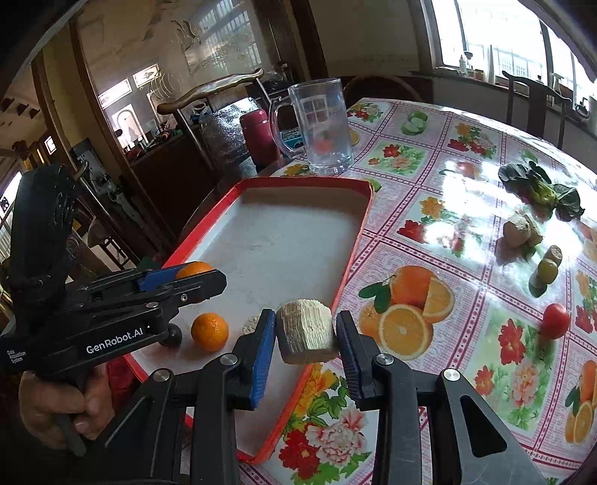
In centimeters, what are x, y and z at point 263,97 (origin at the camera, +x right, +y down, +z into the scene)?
(-16.2, -63.2, 74.4)

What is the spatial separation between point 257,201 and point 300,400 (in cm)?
27.7

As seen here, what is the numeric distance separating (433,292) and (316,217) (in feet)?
0.53

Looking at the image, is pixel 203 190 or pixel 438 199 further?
pixel 203 190

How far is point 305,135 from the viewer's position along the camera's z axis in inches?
12.79

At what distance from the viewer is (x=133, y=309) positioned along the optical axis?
9.1 centimetres

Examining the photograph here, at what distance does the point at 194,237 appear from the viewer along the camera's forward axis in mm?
278

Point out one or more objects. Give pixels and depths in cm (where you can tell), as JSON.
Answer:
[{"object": "red-rimmed white tray", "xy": [354, 238]}, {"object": "pale ridged chunk", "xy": [306, 330], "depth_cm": 10.5}]

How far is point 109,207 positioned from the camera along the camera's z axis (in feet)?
2.67

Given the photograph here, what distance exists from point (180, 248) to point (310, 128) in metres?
0.25

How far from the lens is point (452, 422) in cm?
4.3

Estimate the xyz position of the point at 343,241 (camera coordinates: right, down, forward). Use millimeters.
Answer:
(42, -16, 244)

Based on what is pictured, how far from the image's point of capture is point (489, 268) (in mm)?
177

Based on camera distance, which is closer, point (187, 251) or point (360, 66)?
point (187, 251)

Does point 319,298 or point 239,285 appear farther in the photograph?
point 239,285

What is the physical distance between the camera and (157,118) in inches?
38.28

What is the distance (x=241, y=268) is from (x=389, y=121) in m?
0.41

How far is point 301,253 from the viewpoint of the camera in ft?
0.81
